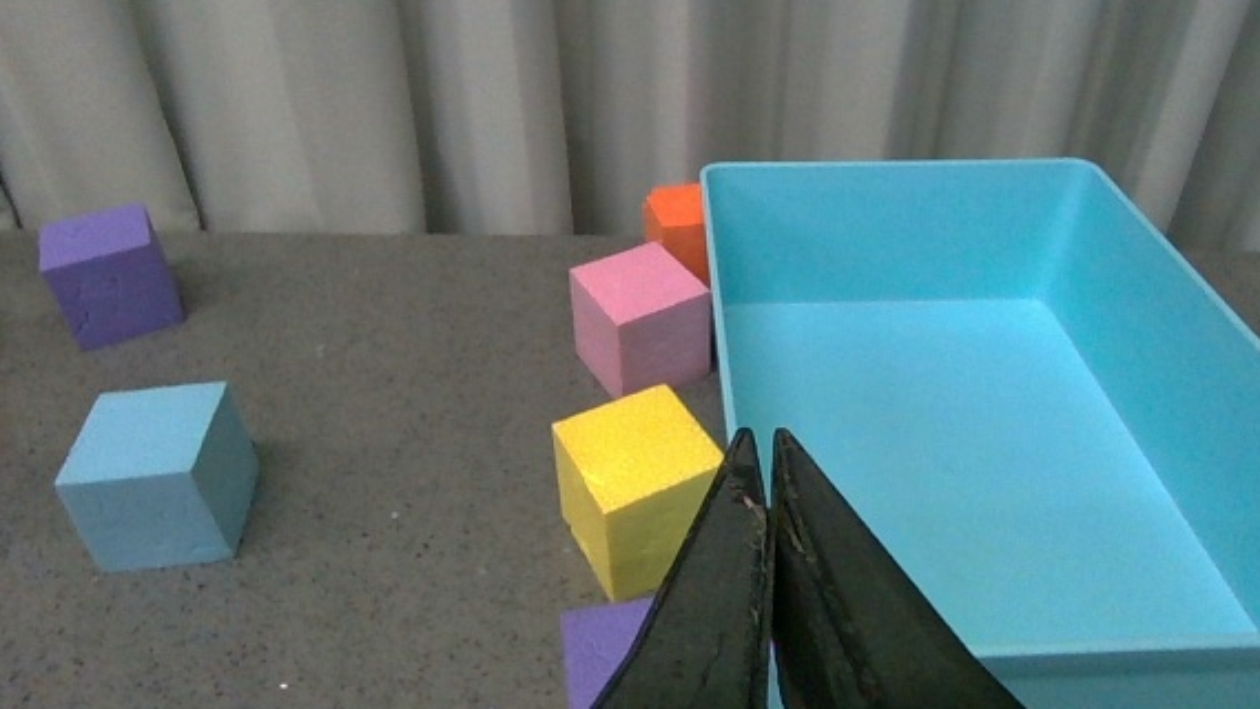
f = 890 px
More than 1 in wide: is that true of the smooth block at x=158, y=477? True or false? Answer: true
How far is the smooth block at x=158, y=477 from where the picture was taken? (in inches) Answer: 14.8 in
